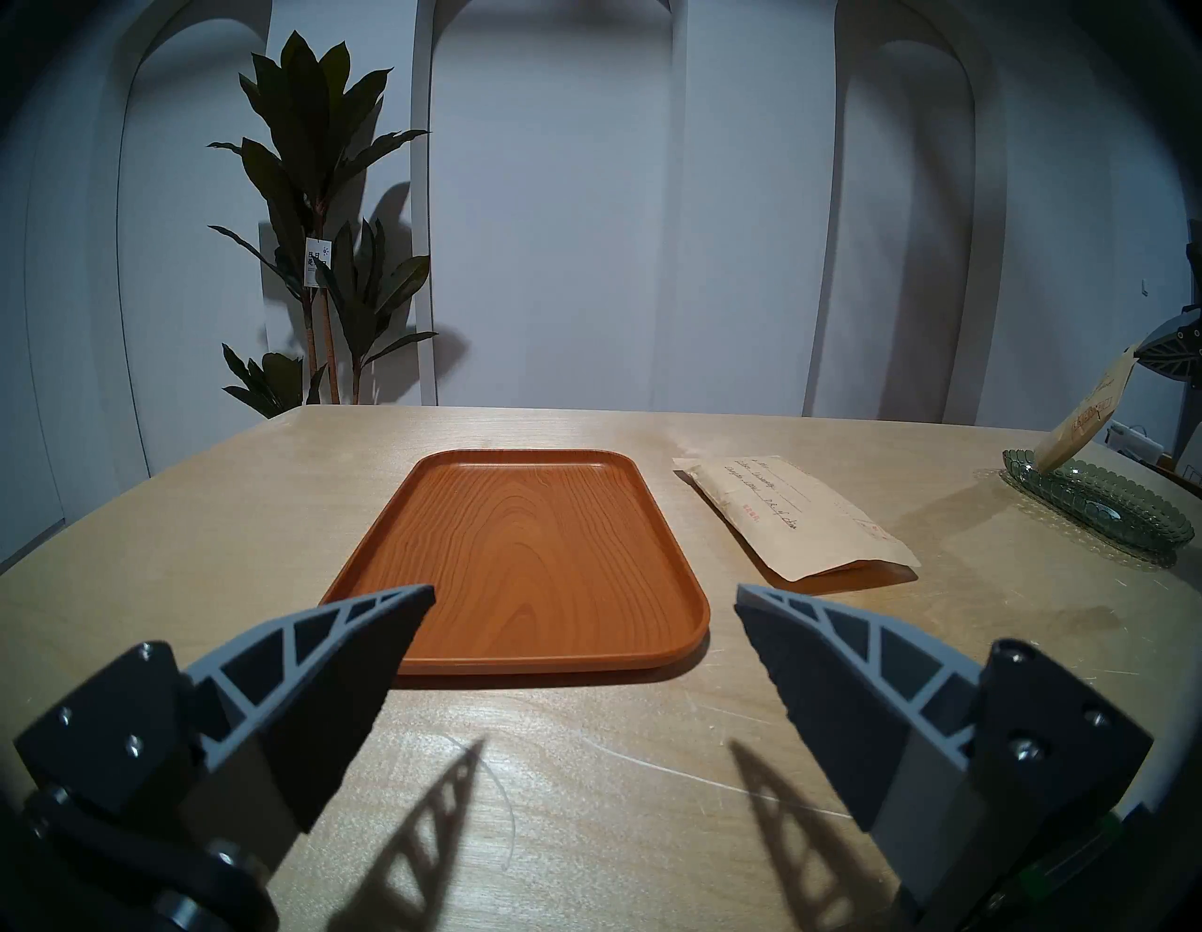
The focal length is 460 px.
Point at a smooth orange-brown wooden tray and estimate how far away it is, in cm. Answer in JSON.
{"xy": [552, 561], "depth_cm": 24.5}
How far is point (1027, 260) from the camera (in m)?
1.436
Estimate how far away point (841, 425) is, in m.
0.555
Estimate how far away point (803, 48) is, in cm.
119.6
